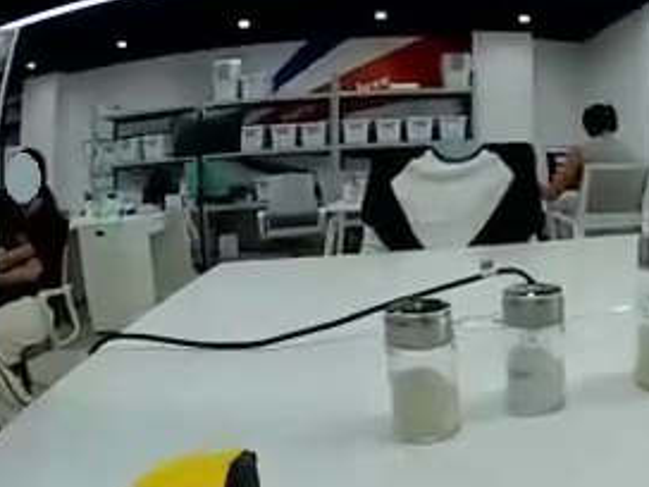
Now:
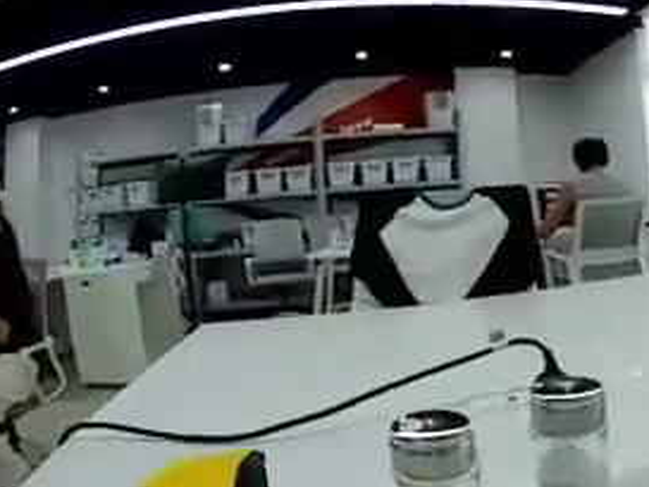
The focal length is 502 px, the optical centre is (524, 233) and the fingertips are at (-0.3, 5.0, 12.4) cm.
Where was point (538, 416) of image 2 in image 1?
[506, 310]
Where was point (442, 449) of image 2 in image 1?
[424, 322]
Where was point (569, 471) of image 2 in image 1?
[530, 362]
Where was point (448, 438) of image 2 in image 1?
[430, 316]
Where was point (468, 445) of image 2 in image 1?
[446, 323]
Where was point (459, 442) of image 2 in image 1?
[438, 319]
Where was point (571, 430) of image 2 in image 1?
[533, 323]
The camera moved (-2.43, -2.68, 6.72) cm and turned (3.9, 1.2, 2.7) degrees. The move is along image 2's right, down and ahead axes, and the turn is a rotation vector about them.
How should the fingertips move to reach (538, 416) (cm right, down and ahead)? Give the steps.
Match in image 1: (506, 310)
Lens distortion: too large to triangulate
Depth ≈ 27.2 cm
Right of the camera ≈ 0.8 cm
Down from the camera ≈ 10.4 cm
From the fingertips = (right, down, depth) − fingertips = (0.8, 10.4, 27.2) − (-0.3, 5.0, 12.4) = (1.1, 5.4, 14.8) cm
Is that point where the fingertips would close? no
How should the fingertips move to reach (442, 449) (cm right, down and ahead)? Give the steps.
Match in image 1: (424, 322)
Lens distortion: too large to triangulate
Depth ≈ 22.2 cm
Right of the camera ≈ -3.9 cm
Down from the camera ≈ 10.3 cm
From the fingertips = (right, down, depth) − fingertips = (-3.9, 10.3, 22.2) − (-0.3, 5.0, 12.4) = (-3.6, 5.3, 9.8) cm
Is that point where the fingertips would close? no
